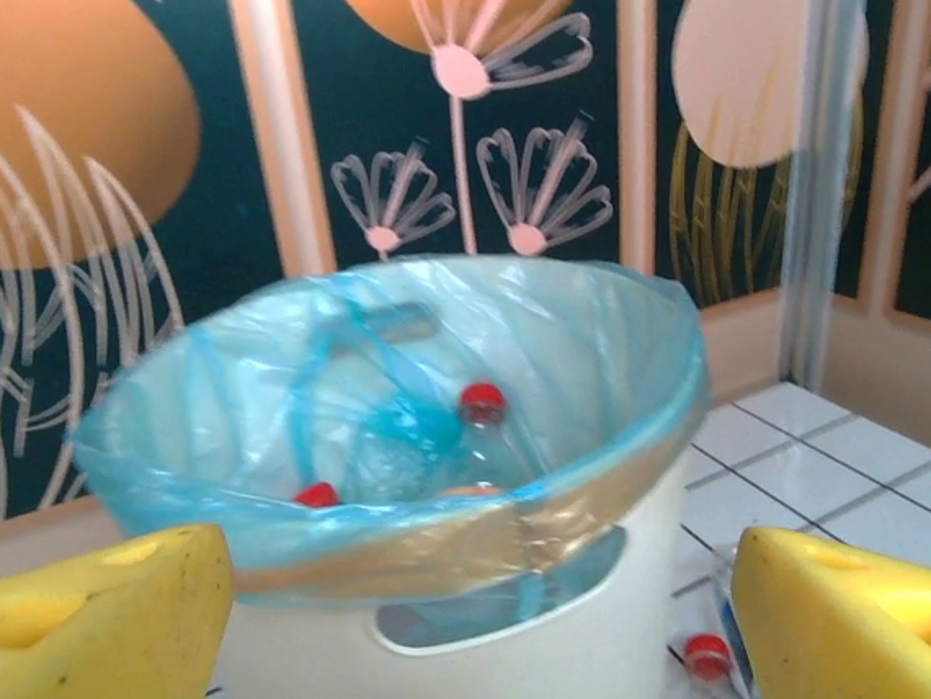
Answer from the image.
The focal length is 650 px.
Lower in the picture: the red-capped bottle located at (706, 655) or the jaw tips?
the red-capped bottle located at (706, 655)
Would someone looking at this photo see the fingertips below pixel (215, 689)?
no
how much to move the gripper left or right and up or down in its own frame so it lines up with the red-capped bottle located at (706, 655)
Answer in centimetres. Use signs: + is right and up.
[15.2, -31.2]
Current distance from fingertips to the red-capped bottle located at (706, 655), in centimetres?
40.7
